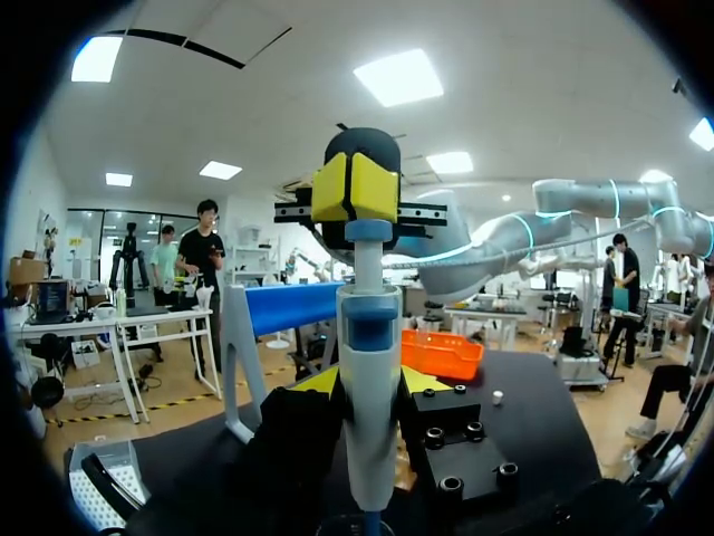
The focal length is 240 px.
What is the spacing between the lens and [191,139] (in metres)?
1.920

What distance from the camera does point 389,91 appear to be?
60.90 inches

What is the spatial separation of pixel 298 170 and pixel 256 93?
1.871 meters

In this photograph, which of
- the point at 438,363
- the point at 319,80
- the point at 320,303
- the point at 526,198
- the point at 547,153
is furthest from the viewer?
the point at 526,198

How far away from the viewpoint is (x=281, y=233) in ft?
17.144

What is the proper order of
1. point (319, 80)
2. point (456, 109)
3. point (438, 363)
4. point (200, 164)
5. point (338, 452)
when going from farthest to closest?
1. point (200, 164)
2. point (456, 109)
3. point (319, 80)
4. point (438, 363)
5. point (338, 452)

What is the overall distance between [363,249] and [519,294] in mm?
4110

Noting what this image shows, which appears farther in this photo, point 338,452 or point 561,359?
point 561,359

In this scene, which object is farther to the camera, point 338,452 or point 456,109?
point 456,109

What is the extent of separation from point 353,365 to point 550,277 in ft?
17.490

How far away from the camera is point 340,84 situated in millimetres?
1527

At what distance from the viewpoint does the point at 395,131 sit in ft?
7.579

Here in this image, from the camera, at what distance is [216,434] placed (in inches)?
11.50

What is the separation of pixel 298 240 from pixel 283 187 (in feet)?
5.869

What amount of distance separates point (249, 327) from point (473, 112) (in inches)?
101.84

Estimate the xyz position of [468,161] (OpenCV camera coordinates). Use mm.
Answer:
(1378, -1640, 2785)

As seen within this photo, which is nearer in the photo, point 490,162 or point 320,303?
point 320,303

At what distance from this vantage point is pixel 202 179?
3.143m

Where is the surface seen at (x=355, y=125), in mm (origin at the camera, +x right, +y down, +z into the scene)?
(-144, -1697, 2213)

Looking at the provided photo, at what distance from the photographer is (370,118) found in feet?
6.865

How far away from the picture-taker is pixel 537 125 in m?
1.642

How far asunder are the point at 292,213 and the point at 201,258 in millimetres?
2106

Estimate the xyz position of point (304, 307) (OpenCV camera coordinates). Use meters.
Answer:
(-0.106, 0.046, 0.381)
